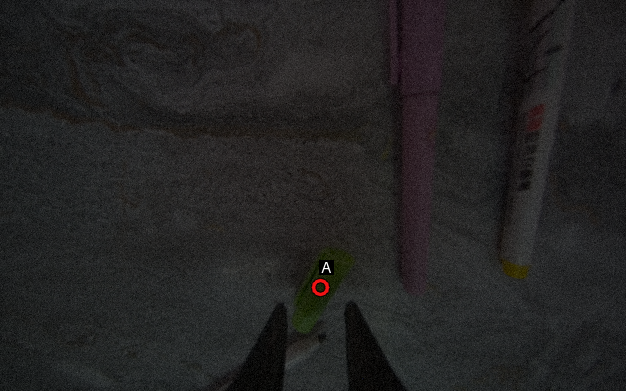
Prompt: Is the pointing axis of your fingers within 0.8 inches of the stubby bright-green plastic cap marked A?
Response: yes

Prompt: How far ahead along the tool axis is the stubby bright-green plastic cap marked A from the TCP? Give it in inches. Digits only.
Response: 0.3

